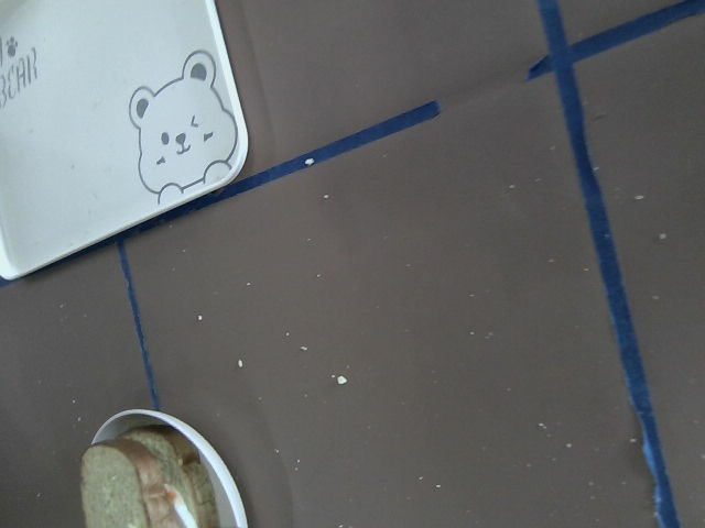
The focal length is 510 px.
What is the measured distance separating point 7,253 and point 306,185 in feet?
1.30

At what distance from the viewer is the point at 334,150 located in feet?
1.17

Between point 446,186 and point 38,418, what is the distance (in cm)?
53.4

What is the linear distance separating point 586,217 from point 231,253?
261 mm

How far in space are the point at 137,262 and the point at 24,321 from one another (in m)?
0.21

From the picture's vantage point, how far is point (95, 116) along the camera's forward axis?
472 millimetres

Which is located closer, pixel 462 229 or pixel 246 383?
pixel 462 229

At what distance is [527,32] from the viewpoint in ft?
0.95

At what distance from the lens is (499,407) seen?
0.32 m

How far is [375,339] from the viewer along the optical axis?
0.35 m

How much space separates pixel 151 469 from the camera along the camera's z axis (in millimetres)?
399

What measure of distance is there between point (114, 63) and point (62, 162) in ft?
0.39

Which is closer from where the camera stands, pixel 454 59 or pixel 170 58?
pixel 454 59

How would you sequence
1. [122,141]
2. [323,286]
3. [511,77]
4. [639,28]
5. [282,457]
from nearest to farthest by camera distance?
[639,28] < [511,77] < [323,286] < [282,457] < [122,141]

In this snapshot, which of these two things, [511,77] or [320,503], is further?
[320,503]

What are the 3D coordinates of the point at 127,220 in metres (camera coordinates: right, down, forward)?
(-0.205, -0.038, 0.461)

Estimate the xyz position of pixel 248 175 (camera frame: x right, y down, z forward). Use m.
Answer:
(-0.082, -0.067, 0.394)

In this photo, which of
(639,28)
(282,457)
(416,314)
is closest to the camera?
(639,28)

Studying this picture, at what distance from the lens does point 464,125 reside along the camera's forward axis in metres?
0.31

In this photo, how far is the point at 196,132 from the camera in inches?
16.26

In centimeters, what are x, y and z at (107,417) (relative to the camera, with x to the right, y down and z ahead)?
(-24.7, 15.6, 50.9)

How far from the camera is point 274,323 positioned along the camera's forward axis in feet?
1.30

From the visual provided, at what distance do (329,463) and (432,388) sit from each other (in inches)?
4.23
